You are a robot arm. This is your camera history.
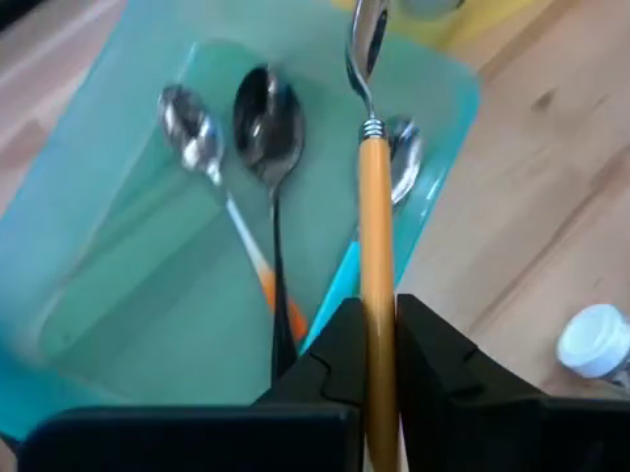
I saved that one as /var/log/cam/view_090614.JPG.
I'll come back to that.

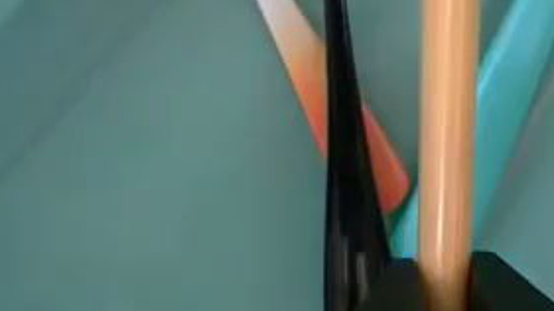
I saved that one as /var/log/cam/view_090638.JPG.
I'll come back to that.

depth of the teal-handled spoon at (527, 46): 5.4 inches.
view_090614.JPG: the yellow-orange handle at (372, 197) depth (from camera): 4.2 inches.
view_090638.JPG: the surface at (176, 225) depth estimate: 6.4 inches.
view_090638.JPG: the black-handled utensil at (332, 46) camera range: 5.8 inches.
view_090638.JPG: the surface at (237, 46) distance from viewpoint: 6.0 inches.
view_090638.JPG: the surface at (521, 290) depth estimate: 3.4 inches.
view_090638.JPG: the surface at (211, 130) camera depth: 6.2 inches.
